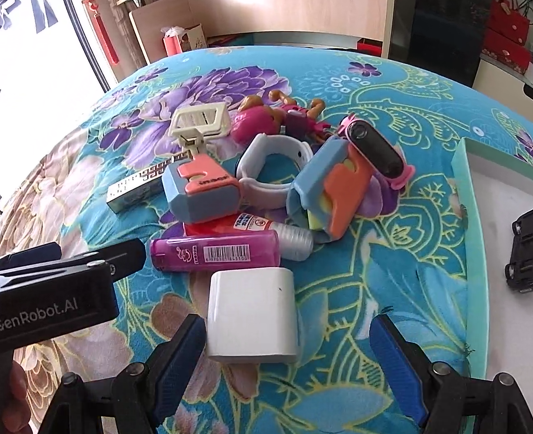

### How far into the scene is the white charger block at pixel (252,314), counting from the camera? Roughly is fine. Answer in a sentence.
The depth of the white charger block at pixel (252,314) is 103 mm.

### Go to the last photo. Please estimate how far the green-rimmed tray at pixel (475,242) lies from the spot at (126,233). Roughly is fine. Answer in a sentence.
In the real scene, the green-rimmed tray at pixel (475,242) and the spot at (126,233) are separated by 233 mm, point to point.

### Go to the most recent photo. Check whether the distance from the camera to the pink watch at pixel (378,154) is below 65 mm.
Nope

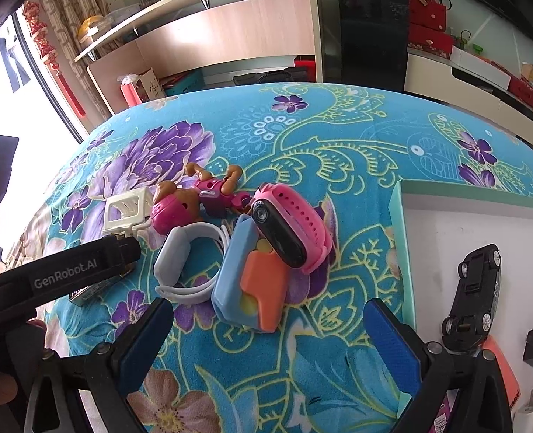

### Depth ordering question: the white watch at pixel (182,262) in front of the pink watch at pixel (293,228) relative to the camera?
Nope

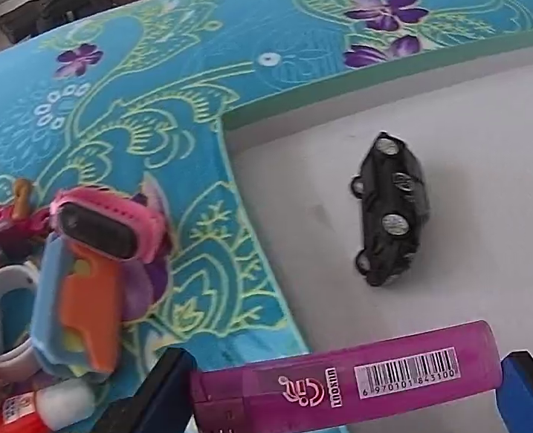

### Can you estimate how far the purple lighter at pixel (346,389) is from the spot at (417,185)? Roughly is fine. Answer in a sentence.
The 3D distance between the spot at (417,185) and the purple lighter at pixel (346,389) comes to 121 mm.

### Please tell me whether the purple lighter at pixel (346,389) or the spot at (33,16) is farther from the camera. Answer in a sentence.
Between the spot at (33,16) and the purple lighter at pixel (346,389), the one that lies farther from the camera is the spot at (33,16).

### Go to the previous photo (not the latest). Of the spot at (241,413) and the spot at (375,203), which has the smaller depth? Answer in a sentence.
Weighing the spot at (241,413) against the spot at (375,203) for camera distance, the nearer is the spot at (241,413).

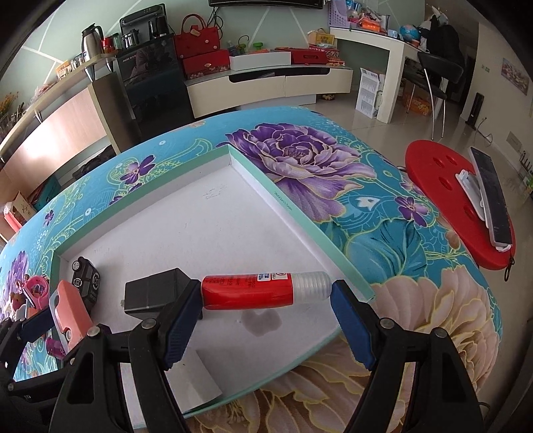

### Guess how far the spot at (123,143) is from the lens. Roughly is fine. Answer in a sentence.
The spot at (123,143) has a depth from the camera of 822 mm.

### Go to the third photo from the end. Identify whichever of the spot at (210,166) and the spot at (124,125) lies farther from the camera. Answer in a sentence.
Looking at the spot at (210,166) and the spot at (124,125), the one further back is the spot at (124,125).

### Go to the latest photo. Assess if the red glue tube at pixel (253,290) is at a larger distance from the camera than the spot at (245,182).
Nope

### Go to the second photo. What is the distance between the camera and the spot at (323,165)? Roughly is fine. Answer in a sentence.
Measured from the camera, the spot at (323,165) is 193 mm away.

